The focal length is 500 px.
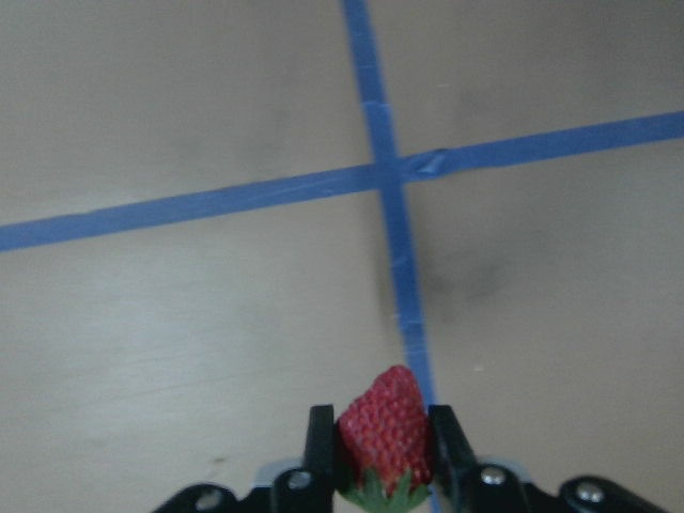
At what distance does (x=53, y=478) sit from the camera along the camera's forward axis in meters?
0.217

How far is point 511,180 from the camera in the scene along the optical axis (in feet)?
0.638

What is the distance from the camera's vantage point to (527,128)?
7.50 inches

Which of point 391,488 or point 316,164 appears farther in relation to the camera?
point 316,164

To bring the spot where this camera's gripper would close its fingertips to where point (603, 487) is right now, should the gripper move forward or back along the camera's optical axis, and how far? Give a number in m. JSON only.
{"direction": "back", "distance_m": 0.056}

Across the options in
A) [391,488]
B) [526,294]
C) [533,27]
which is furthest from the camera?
[526,294]

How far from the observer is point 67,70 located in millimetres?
181

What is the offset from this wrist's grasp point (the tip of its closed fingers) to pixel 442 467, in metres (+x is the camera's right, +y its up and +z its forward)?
(0.014, 0.003, -0.030)

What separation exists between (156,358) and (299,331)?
6.1cm

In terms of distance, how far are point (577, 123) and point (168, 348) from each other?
186 millimetres

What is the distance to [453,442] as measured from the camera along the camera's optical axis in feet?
0.432

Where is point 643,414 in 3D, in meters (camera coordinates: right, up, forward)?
(0.132, -0.069, 0.218)

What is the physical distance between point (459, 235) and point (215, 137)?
10.2 centimetres

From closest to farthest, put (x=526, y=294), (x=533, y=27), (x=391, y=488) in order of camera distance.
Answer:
(x=391, y=488), (x=533, y=27), (x=526, y=294)

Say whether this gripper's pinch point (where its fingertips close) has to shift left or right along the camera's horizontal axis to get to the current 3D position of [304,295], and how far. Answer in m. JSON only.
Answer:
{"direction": "left", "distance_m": 0.028}

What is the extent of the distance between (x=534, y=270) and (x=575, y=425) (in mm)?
74

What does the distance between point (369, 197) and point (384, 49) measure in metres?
0.054

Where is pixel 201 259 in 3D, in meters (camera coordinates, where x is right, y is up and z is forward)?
(-0.057, 0.000, 0.198)

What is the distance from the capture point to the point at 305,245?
198 millimetres

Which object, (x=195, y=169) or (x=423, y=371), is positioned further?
(x=423, y=371)

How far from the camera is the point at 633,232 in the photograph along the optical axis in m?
0.200

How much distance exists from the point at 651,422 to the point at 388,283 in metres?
0.135

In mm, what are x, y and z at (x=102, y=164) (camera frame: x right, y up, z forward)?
(-92, 36, 189)

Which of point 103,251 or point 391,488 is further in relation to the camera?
point 103,251

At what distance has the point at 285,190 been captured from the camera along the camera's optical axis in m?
0.193

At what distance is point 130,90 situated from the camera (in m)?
0.183

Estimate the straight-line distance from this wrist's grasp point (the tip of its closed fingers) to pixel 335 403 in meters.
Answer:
0.055
